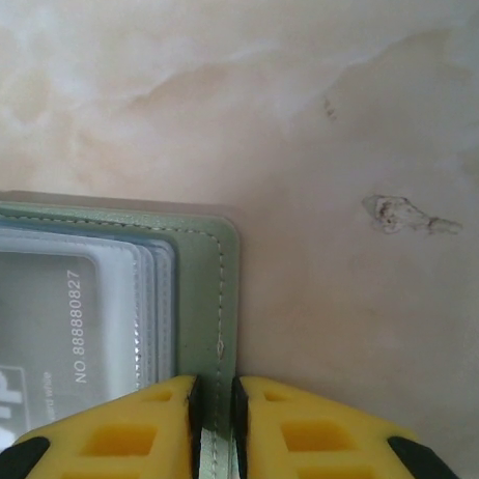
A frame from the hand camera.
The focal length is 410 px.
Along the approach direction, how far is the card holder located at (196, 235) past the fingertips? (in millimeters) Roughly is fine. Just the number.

8

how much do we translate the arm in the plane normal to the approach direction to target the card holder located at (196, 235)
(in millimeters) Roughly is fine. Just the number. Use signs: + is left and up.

5, 36

